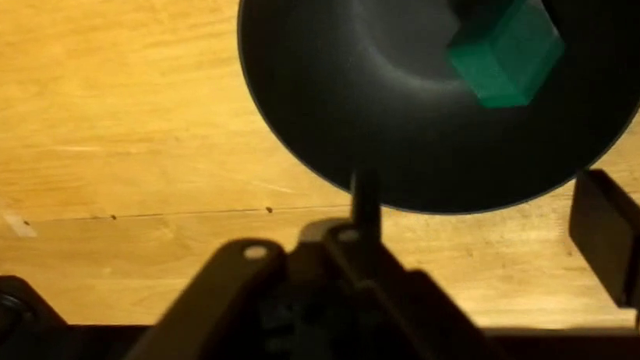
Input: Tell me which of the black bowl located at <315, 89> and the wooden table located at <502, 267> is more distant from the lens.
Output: Between the wooden table located at <502, 267> and the black bowl located at <315, 89>, the one that lies farther from the camera is the wooden table.
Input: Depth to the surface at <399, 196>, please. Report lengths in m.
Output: The camera sees the surface at <399, 196> at a depth of 0.287 meters.
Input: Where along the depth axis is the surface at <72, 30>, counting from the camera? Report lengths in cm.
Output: From the lens, the surface at <72, 30> is about 34.7 centimeters away.
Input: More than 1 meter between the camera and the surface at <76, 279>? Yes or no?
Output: no
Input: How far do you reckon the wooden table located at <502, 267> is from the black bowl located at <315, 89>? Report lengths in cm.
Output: distance from the wooden table located at <502, 267> to the black bowl located at <315, 89> is roughly 19.1 centimeters
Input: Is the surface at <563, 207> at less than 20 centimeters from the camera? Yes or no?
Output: no
